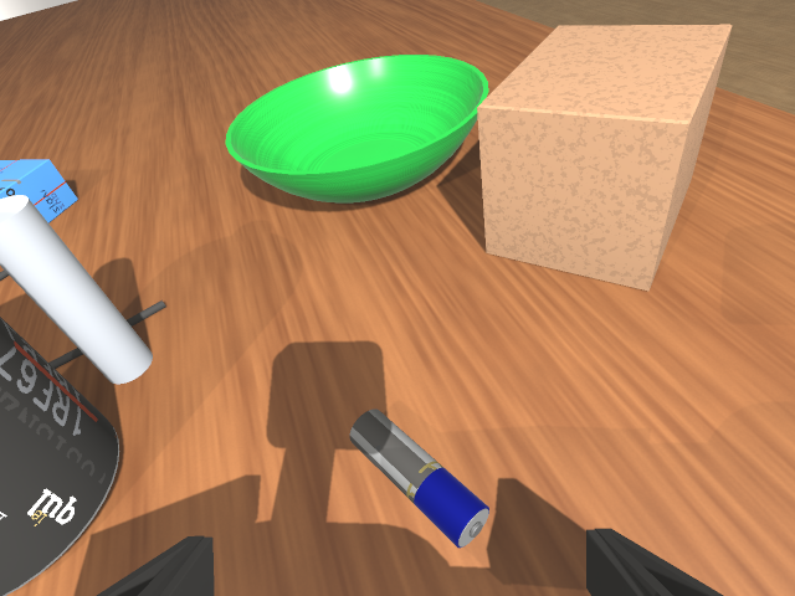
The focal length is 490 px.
> Tell me if the box at pixel (598,147) is further right than the fingers.
yes
> What forward distance along the gripper's pointing direction separates the fingertips from the cylinder at pixel (67,292)? Use millimetres.
89
> Before grasping the bowl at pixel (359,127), what lateral and vertical alignment move is needed? Use millimetres. Positive means right and down.
[-26, -166]
> Calculate the end-effector-frame translation, excluding approach, that aligns the gripper with the cylinder at pixel (67,292). Use millimetres. Count right and down as positive.
[-123, -52]
> What vertical jog, in the end effector's frame, puts the fingertips in line with the box at pixel (598,147)? Use millimetres. Use signs: + is down.
-103
